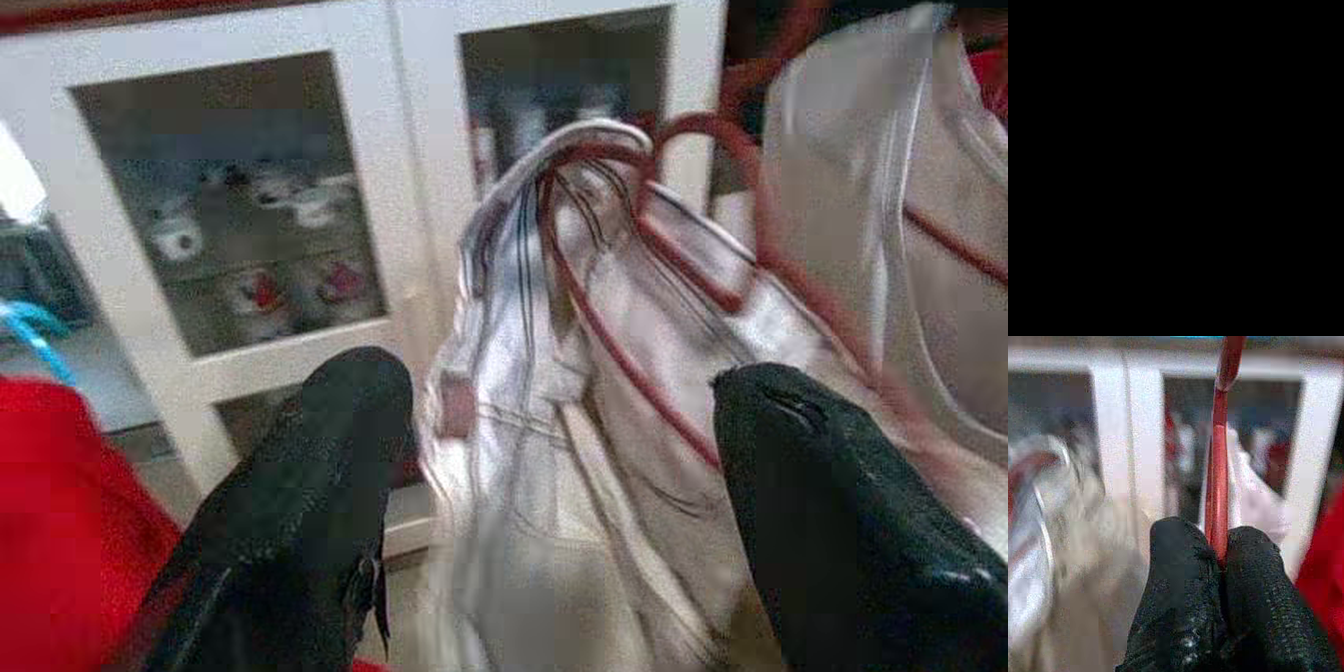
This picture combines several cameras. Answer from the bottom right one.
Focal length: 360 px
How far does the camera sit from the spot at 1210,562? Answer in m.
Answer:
0.073 meters
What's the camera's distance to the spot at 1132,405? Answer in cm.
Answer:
65.0 centimeters
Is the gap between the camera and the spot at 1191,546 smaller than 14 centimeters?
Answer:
Yes
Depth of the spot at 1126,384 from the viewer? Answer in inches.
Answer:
24.9 inches
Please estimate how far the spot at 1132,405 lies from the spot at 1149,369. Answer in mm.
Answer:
71 millimeters
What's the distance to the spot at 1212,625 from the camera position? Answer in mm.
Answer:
60 millimeters
